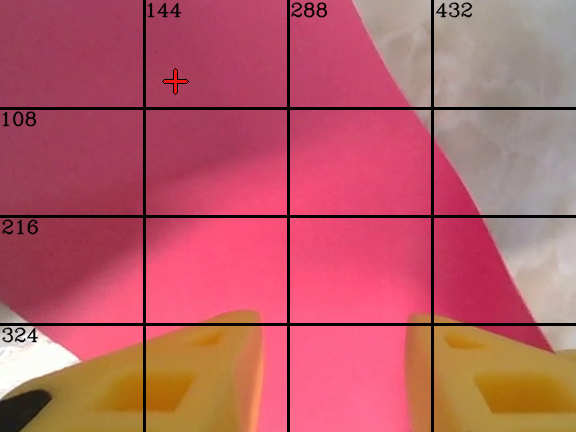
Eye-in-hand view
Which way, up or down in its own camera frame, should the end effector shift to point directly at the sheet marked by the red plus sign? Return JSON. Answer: {"estimate": "up"}
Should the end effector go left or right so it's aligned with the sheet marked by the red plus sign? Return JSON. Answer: {"estimate": "left"}
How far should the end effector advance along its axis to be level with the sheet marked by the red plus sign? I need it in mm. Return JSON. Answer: {"estimate_mm": 32}
